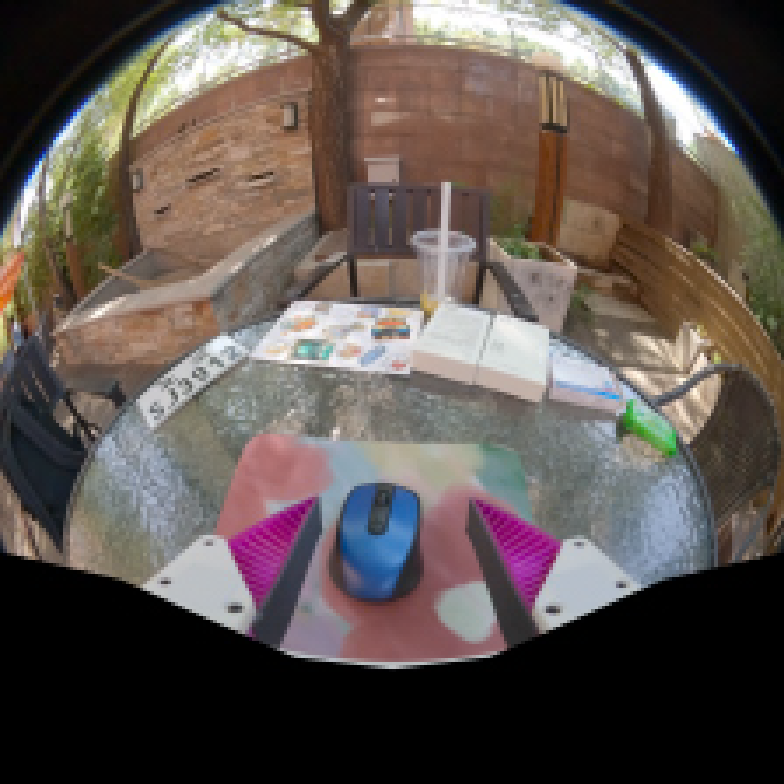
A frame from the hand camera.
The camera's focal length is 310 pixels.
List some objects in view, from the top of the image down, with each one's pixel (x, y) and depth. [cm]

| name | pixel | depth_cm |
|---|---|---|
| dark patio chair | [383, 218] | 91.4 |
| clear plastic cup | [425, 243] | 39.2 |
| stone planter box | [246, 264] | 153.9 |
| stone planter box | [547, 281] | 135.5 |
| printed paper menu | [309, 334] | 40.4 |
| white box | [453, 337] | 34.3 |
| white box | [516, 355] | 32.3 |
| white license plate | [204, 365] | 35.9 |
| white box | [593, 386] | 29.8 |
| blue computer mouse | [376, 551] | 17.1 |
| colorful mouse pad | [449, 614] | 16.4 |

